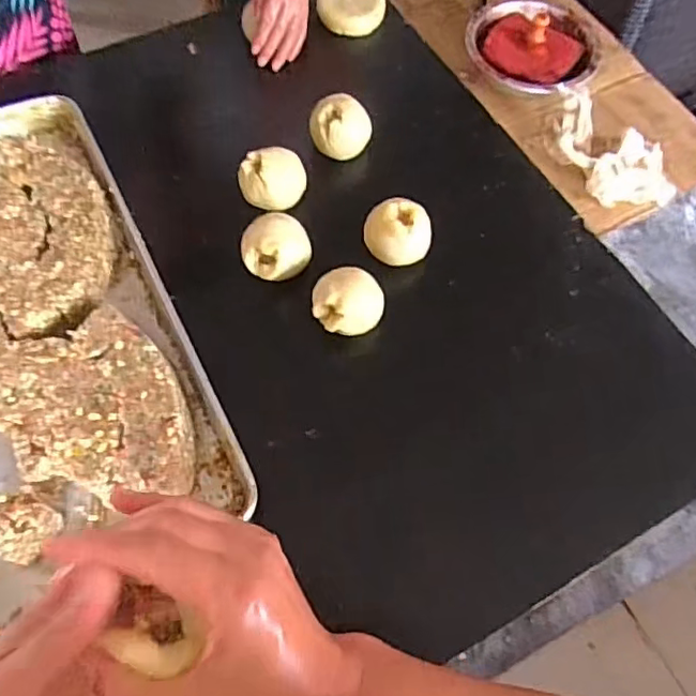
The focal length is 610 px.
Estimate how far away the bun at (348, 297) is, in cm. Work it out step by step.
Endpoints: (311, 301), (385, 301)
Real span ~ 8.1 cm
Apparent span = 385 - 311 = 74 px
Depth = focal length * real span / apparent span = 610 * 8.1 / 74 = 66.8 cm
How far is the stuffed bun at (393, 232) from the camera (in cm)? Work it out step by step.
Endpoints: (397, 197), (397, 267)
Real span ~ 8.3 cm
Apparent span = 267 - 197 = 70 px
Depth = focal length * real span / apparent span = 610 * 8.3 / 70 = 72.3 cm
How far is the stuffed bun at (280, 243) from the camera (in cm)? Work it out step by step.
Endpoints: (240, 247), (312, 247)
Real span ~ 8.3 cm
Apparent span = 312 - 240 = 72 px
Depth = focal length * real span / apparent span = 610 * 8.3 / 72 = 70.3 cm
